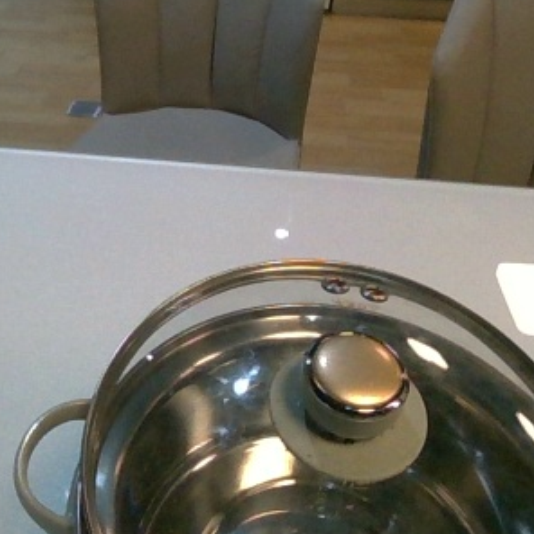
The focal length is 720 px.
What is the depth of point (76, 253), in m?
0.704
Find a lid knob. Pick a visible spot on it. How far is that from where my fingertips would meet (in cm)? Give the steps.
Where the fingertips would meet: pixel (263, 326), depth ≈ 10.2 cm
Lid knob: pixel (358, 383), depth ≈ 30.1 cm
Ahead = object depth - fingertip depth = 30.1 - 10.2 = 19.9 cm
Right of the fingertips ≈ 5.7 cm
Down from the fingertips ≈ 6.6 cm
Straight-line distance = √(ahead² + right² + down²) = √(19.9² + 5.7² + 6.6²) = 21.7 cm
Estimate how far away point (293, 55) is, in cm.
144.2
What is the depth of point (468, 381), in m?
0.355
